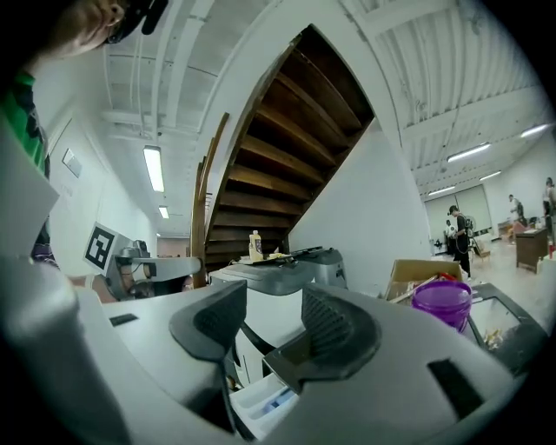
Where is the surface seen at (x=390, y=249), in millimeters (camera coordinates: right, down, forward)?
(1201, 318, 1111)

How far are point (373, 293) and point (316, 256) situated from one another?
669 millimetres

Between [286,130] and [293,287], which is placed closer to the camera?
[293,287]

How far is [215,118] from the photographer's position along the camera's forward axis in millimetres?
1027

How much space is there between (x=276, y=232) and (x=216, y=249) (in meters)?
0.98

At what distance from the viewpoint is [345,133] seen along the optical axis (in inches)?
53.63

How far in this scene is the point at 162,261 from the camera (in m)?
0.15

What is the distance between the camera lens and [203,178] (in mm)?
1404

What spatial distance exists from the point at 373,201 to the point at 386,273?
0.81 m

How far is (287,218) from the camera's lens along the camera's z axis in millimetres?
2085

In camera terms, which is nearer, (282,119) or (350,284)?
(282,119)

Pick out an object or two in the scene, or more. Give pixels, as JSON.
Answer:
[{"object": "drawer", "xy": [261, 404]}]

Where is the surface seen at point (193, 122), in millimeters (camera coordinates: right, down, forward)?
(-967, -1117, 1174)

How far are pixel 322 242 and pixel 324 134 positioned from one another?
4.303 ft

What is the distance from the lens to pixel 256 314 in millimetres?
553

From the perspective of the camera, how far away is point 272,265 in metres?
0.77

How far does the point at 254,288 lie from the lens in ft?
1.93
